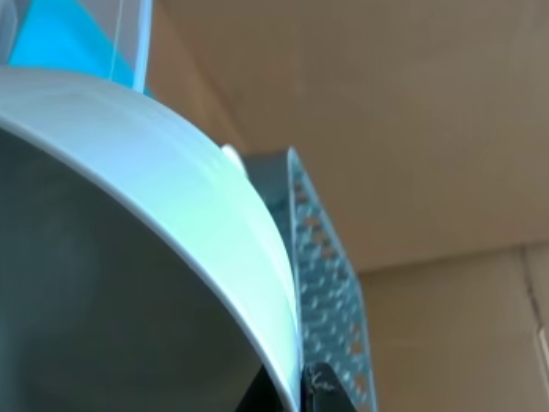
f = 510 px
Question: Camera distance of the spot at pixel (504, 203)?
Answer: around 101.4 cm

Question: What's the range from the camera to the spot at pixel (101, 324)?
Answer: around 13.7 cm

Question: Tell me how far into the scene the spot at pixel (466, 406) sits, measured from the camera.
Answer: around 107.3 cm

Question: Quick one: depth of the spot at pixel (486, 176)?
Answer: around 92.6 cm

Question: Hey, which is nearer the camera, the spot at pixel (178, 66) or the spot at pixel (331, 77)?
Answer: the spot at pixel (178, 66)

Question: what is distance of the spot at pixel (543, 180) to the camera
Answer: around 94.1 cm

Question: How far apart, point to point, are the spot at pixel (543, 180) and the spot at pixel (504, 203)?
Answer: around 9.5 cm

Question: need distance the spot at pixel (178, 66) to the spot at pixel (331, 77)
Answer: around 21.6 cm

